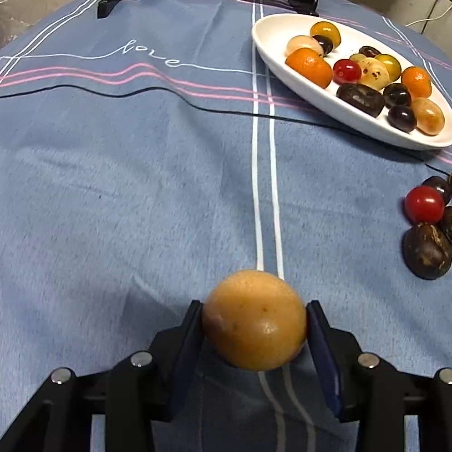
Q1. To pass between the dark brown fruit seen at (427,249) and the pale fruit seen at (255,321) without going around either, which side of the pale fruit seen at (255,321) should the fingers skim past, left or right? Return JSON.
A1. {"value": "right"}

Q2. If the pale fruit seen at (255,321) and the dark brown fruit seen at (427,249) traded places in a tray, with the dark brown fruit seen at (427,249) moving to where the pale fruit seen at (255,321) is, which way in the image would the dark brown fruit seen at (427,249) move, right or left? Return JSON.
A2. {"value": "left"}

Q3. Suppose the wrist-camera picture is spun 180 degrees. Of the pale fruit seen at (255,321) or the dark red round fruit seen at (424,204), which ends up closer to the image's top? Return JSON.
A3. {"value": "the pale fruit"}

